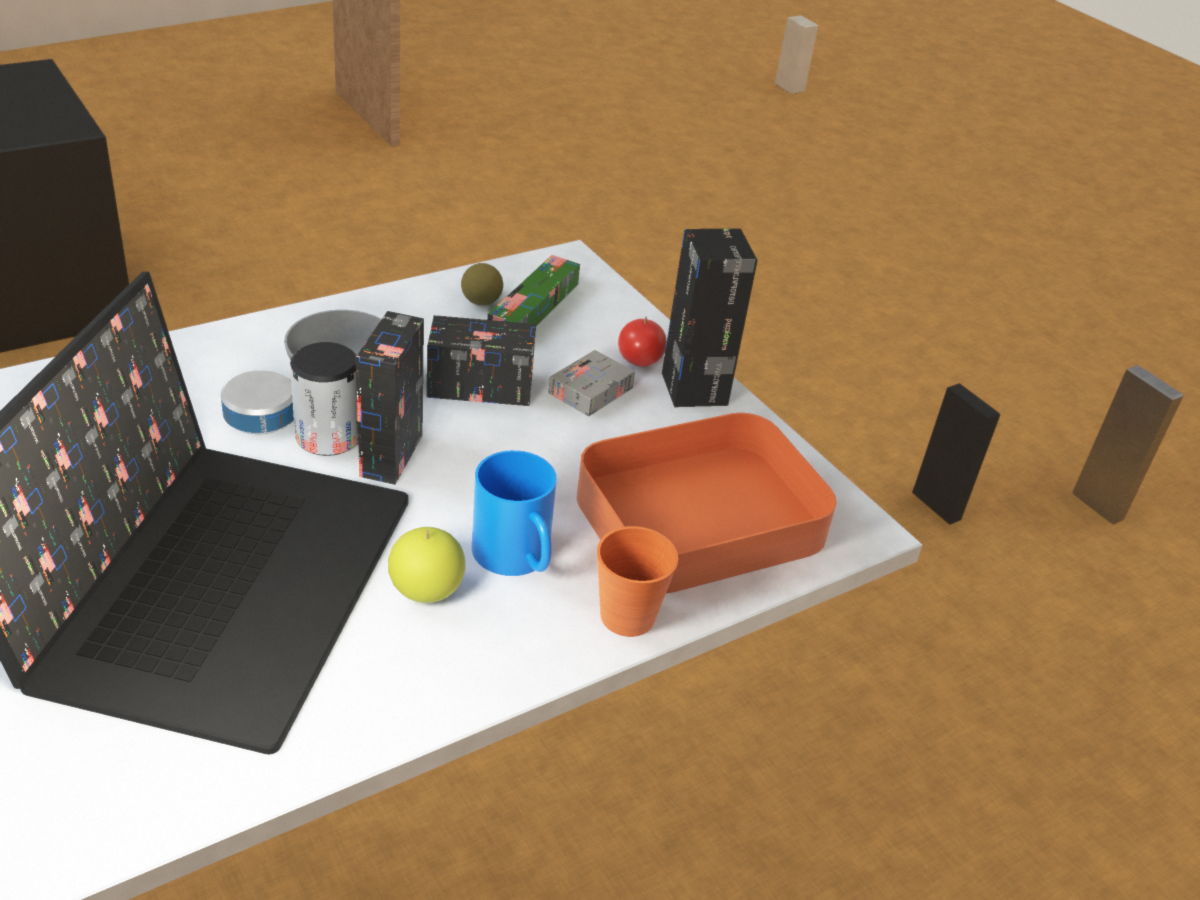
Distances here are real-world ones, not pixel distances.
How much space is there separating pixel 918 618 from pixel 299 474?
5.232 feet

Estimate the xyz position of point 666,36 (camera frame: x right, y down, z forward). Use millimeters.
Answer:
(268, -1665, 5034)

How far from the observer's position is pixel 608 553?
123.5 cm

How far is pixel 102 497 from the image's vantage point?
1.20 m

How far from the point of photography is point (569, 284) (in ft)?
5.64

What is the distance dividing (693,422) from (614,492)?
0.408ft

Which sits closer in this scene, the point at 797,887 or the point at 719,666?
the point at 797,887

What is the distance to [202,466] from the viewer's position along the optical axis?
1357 millimetres

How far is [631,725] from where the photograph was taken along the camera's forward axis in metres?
2.29

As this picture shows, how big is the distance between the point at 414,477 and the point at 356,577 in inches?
7.05

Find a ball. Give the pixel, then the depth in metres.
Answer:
(482, 284), 1.645 metres

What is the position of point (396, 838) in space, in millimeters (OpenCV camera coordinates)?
(-334, 638, 2054)

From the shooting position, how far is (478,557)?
1294mm

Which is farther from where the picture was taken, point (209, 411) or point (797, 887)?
point (797, 887)

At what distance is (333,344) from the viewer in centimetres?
138.9

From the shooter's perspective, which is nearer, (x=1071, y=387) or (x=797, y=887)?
(x=797, y=887)

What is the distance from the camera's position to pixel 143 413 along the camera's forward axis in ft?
4.13

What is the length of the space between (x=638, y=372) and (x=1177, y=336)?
2553mm
